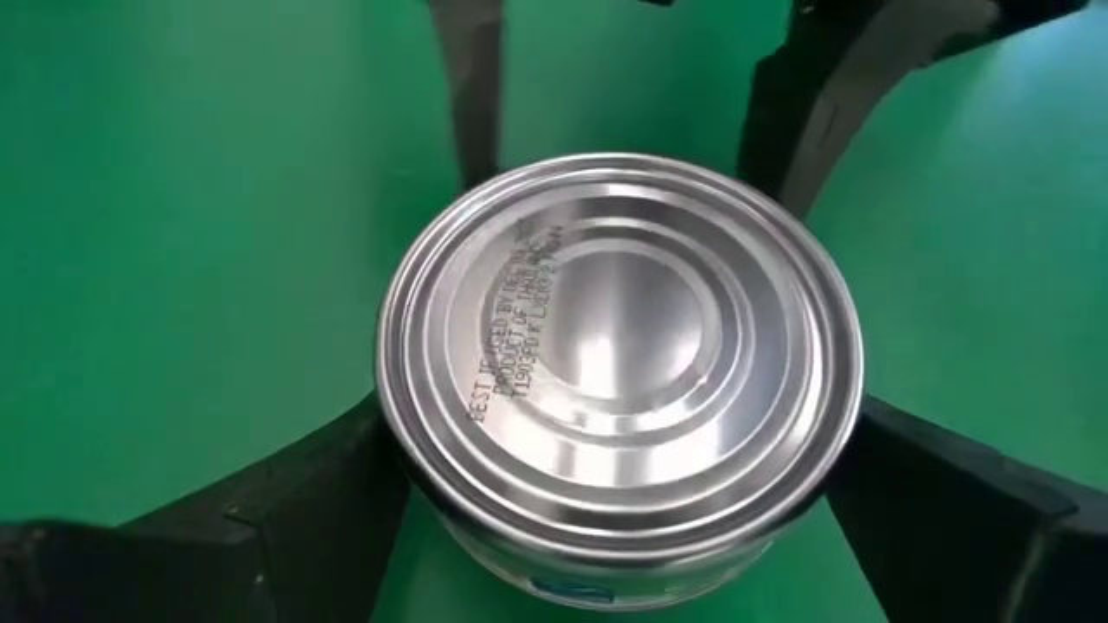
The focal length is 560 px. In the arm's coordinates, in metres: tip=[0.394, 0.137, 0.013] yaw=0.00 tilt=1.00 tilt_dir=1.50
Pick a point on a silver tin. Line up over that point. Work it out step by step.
Silver tin: at (620, 336)
Spot straight below the gripper: (614, 408)
Error right in the picture ~ -0.002 m
Error up in the picture ~ 0.003 m
Picture right, in the arm's axes = (cos(yaw), sin(yaw)) = (cos(0.00), sin(0.00)) = (1.000, 0.000)
Picture up, in the arm's axes = (-sin(yaw), cos(yaw)) = (0.000, 1.000)
Move = error right * picture right + error up * picture up = -0.002 * (1.000, 0.000) + 0.003 * (0.000, 1.000) = (-0.002, 0.003) m
Goal = tip + move = (0.394, 0.137) + (-0.002, 0.003) = (0.392, 0.140) m
Distance to move = sqrt((-0.002)**2 + 0.003**2) = 0.004 m
Lined up already (within 0.02 m)? 0.004 < 0.02, so yes
